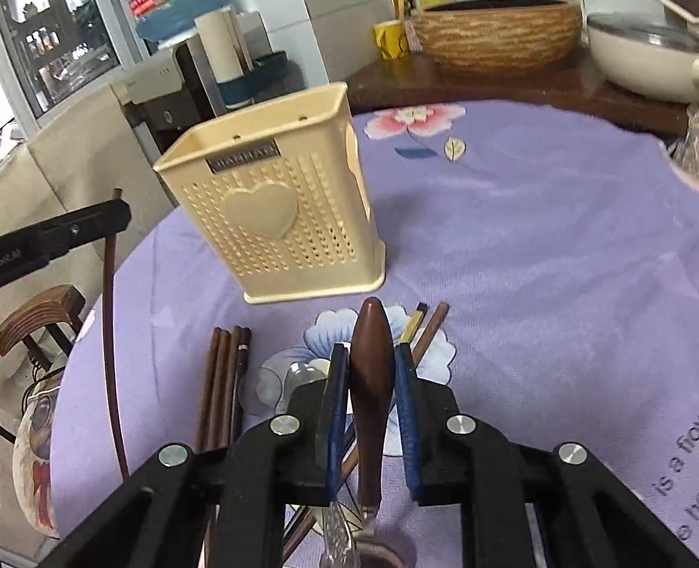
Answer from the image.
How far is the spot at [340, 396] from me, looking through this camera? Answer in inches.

Roughly 3.6 in.

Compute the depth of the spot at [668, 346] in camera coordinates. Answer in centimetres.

Roughly 17.9 cm.

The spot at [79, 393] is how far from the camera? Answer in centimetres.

It's 31.4 cm away.

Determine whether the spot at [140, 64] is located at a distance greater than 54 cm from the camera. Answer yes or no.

Yes

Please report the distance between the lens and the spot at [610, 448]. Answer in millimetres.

Maybe 157 mm.

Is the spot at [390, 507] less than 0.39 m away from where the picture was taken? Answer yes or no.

Yes

